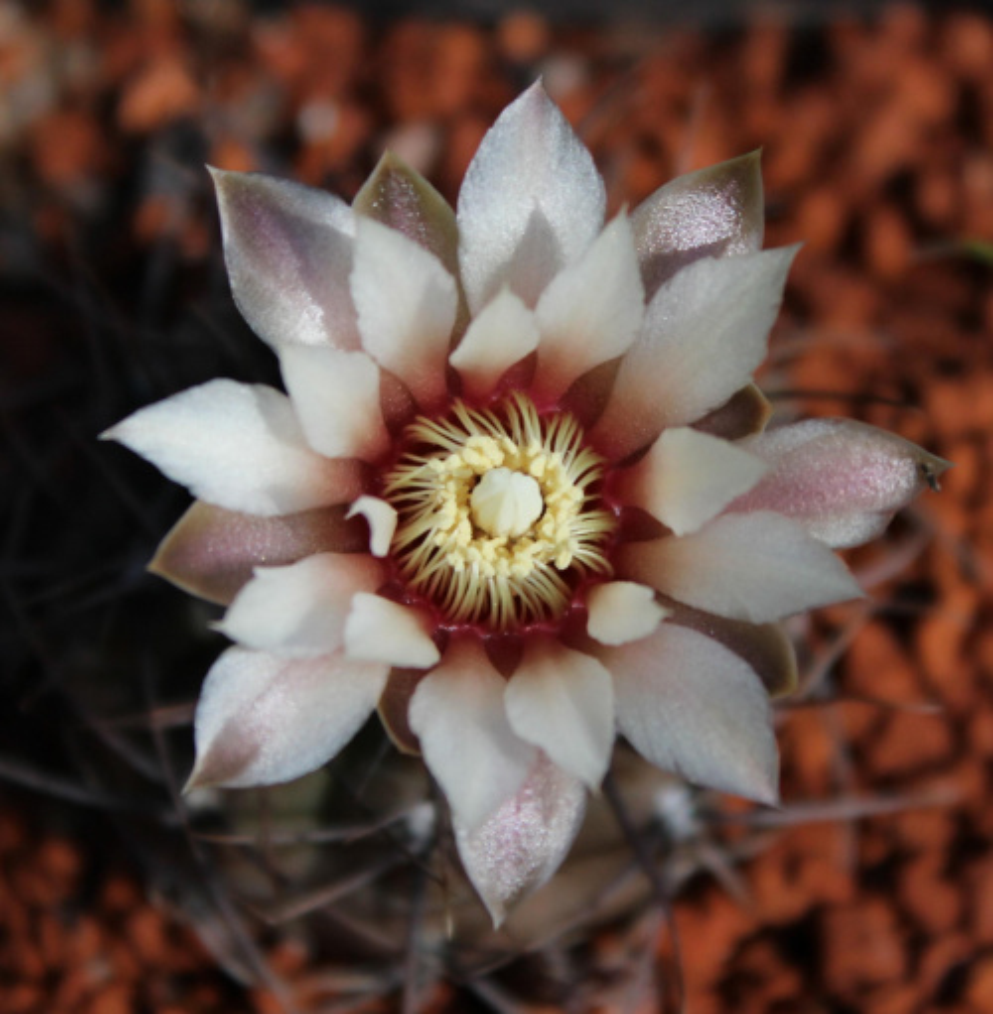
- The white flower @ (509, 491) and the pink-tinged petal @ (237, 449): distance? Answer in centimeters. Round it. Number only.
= 2
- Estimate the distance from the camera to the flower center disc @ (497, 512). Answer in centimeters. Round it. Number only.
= 12
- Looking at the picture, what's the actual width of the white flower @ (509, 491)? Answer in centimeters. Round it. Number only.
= 5
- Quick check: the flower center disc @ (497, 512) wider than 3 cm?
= No.
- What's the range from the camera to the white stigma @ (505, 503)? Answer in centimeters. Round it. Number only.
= 12
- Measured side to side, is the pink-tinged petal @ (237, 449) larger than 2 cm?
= No.
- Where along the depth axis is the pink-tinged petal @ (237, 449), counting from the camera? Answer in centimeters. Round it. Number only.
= 12
